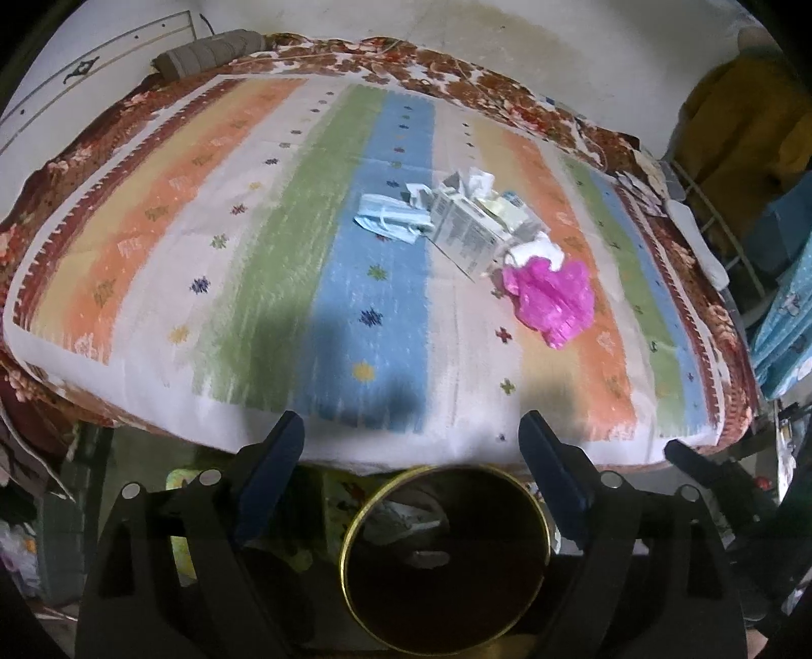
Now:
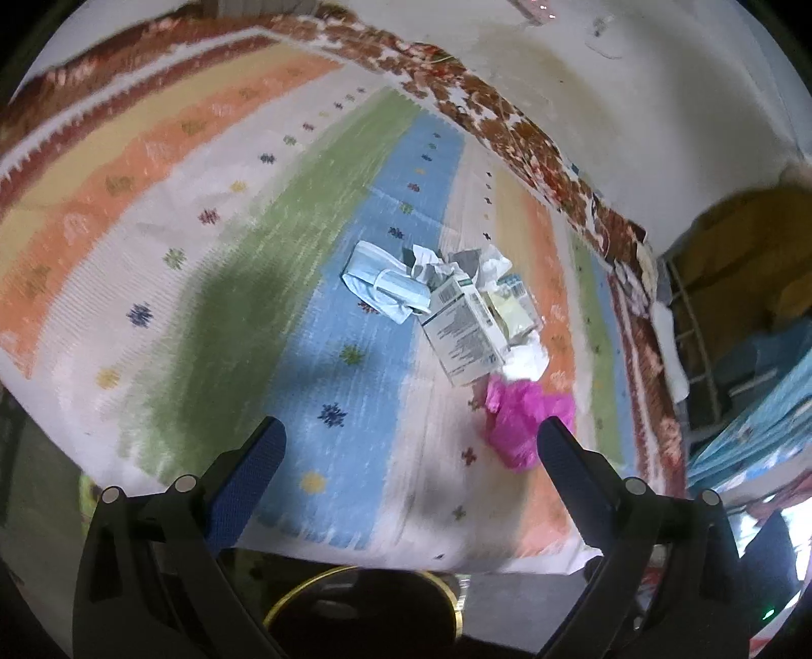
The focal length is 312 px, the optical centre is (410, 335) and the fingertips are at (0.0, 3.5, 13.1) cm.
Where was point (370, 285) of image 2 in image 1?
[378, 219]
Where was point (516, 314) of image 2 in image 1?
[510, 211]
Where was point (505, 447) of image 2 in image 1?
[536, 320]
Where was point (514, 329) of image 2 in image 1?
[514, 225]
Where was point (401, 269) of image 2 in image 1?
[402, 204]
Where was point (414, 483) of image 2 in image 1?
[456, 360]
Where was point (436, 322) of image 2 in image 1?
[442, 234]
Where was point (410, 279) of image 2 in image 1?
[411, 208]
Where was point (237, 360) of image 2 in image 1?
[284, 292]
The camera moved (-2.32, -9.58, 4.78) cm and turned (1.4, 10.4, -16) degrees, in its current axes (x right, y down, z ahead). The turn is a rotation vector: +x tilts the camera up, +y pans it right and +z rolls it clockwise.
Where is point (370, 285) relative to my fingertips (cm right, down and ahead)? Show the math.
Same point in image 1: (378, 219)
Lens distortion: too large to triangulate
Depth by eye ~ 30.1 cm
Right of the camera = (x - centre x) * depth / focal length = (370 - 410) * 30.1 / 312 = -3.9 cm
Down from the camera = (y - centre y) * depth / focal length = (285 - 335) * 30.1 / 312 = -4.8 cm
Offset = (right, down, depth) - fingertips = (-3.9, -4.8, 30.1) - (0.0, 3.5, 13.1) = (-3.9, -8.3, 17.0) cm
Between the fingers? no
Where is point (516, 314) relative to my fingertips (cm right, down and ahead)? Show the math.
Same point in image 1: (510, 211)
Lens distortion: too large to triangulate
Depth by eye ~ 34.0 cm
Right of the camera ~ 12.0 cm
Down from the camera ~ -2.4 cm
Offset = (right, down, depth) - fingertips = (12.0, -2.4, 34.0) - (0.0, 3.5, 13.1) = (12.0, -5.9, 20.9) cm
Between the fingers? no
